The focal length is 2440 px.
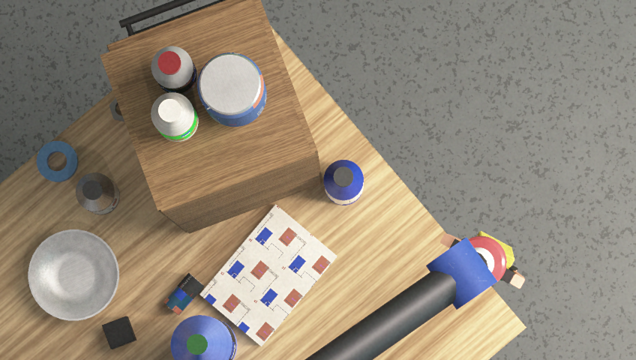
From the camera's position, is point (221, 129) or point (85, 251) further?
point (85, 251)

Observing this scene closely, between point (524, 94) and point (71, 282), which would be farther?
point (524, 94)

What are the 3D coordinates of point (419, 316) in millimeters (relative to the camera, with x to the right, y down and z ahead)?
(137, 183, 3287)

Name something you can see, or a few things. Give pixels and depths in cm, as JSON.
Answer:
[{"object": "battery", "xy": [184, 294], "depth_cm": 382.5}]

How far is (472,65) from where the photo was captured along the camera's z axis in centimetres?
457.7

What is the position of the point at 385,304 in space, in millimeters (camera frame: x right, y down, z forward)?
(91, 169, 3296)

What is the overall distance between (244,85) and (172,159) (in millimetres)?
193

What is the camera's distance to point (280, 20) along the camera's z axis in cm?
458.8

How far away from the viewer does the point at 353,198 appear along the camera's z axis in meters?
3.76

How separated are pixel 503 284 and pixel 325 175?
910 mm

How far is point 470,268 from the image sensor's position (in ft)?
10.83

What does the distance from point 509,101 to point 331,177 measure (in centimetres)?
94.4

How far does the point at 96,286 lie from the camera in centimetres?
385.6

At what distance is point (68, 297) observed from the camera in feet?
12.65

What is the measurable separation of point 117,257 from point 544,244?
3.309 feet

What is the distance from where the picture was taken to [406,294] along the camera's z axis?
3294 millimetres

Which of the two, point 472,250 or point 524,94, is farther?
point 524,94

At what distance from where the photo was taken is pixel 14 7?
459.7cm
